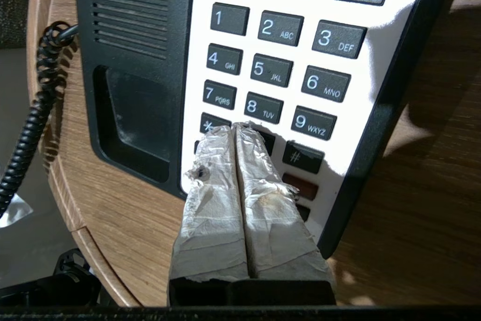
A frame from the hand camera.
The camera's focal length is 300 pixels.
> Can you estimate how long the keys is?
around 1.4 cm
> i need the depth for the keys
around 10.8 cm
